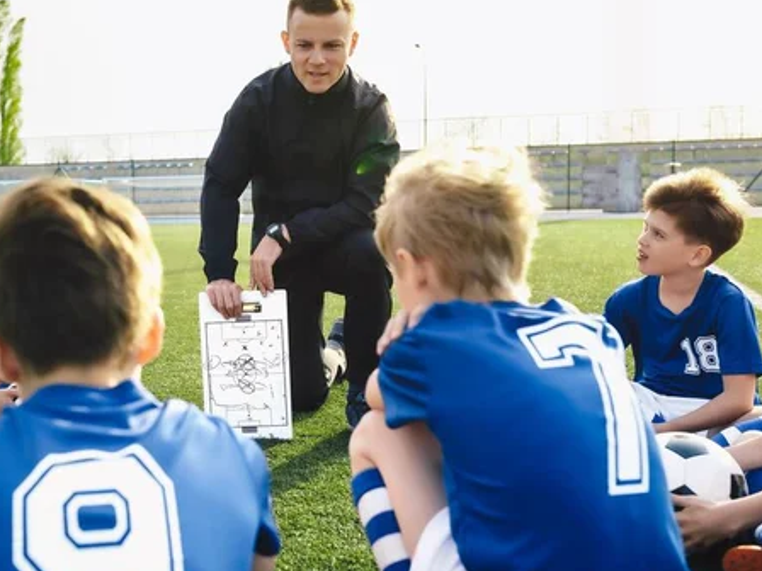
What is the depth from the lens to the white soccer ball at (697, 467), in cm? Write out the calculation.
Edge pixels: (664, 470), (742, 470)
True size across the line of sight ≈ 21.9 cm
Size in the image = 742 − 664 = 78 px
Focal length ≈ 980 px
Depth = focal length × true size / size in the image = 980 × 21.9 / 78 = 275.2 cm
